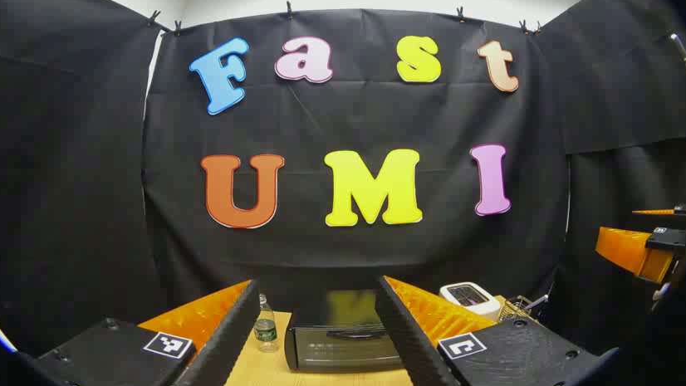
At what distance from the camera does the point at (277, 84) appear? I need it in metres. Number only.
0.849

Locate a black electric oven and estimate the distance from the camera (metres).
(343, 339), 0.456 m

Estimate depth: the point at (526, 120). I need it in metres. Number only.
0.839

